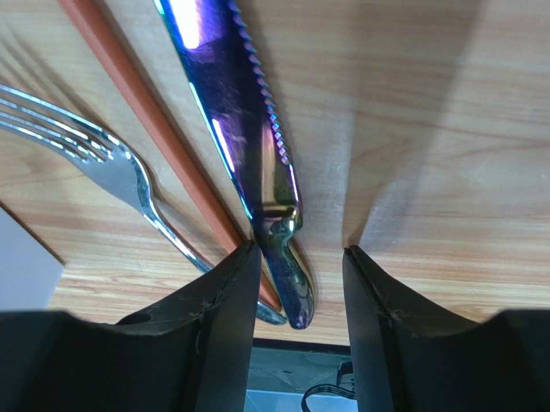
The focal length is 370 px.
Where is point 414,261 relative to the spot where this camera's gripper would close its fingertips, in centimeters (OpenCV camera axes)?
(4.8, 0.7, 0.3)

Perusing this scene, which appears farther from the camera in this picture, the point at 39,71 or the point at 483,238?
the point at 483,238

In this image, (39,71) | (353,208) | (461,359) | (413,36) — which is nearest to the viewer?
(461,359)

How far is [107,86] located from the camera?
0.326 feet

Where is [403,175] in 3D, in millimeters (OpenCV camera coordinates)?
(40, -9, 112)

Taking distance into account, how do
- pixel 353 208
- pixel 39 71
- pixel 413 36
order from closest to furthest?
pixel 413 36, pixel 39 71, pixel 353 208

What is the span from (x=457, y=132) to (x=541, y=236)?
66mm

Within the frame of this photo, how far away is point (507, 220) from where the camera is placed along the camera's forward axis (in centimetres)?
12.3

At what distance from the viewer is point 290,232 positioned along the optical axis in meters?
0.137

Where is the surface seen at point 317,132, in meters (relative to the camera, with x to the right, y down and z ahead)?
(0.012, -0.021, 0.103)

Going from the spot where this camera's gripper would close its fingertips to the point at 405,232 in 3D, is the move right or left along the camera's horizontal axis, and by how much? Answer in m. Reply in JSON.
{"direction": "right", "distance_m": 0.039}

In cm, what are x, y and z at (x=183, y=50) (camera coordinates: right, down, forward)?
(-2.0, -3.5, 8.4)

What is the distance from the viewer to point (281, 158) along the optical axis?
0.109 metres

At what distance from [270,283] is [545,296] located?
0.130 meters

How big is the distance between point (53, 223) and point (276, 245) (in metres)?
0.095

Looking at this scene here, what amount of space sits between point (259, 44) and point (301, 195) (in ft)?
0.179

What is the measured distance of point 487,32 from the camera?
0.075 metres

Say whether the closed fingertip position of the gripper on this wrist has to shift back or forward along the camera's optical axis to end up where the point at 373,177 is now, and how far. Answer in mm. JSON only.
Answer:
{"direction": "back", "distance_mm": 35}

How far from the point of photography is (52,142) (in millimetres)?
118

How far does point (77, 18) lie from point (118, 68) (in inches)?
0.50

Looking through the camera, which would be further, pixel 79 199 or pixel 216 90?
pixel 79 199

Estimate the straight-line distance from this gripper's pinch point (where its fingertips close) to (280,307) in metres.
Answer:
0.056

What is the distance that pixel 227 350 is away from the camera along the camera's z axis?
86 millimetres

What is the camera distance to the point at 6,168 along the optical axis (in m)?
0.133

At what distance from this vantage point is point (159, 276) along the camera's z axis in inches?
7.49

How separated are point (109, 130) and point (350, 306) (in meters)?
0.092

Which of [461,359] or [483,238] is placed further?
[483,238]
